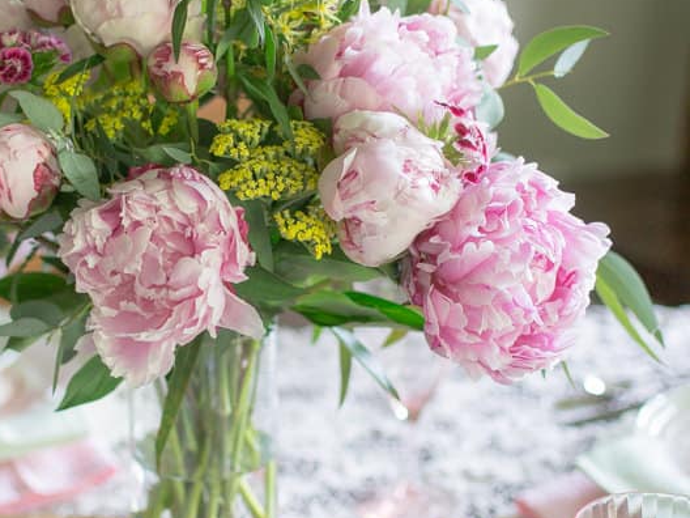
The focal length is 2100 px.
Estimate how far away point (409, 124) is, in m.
1.325
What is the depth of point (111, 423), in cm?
192.7
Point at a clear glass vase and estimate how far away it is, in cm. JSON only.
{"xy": [208, 496], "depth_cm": 155.5}
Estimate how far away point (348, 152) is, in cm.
131.2
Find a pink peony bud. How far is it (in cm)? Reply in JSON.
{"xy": [11, 172], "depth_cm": 133.0}
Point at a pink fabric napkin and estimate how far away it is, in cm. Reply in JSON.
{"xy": [558, 502], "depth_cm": 176.4}
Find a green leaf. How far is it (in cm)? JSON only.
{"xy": [629, 291], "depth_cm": 153.0}
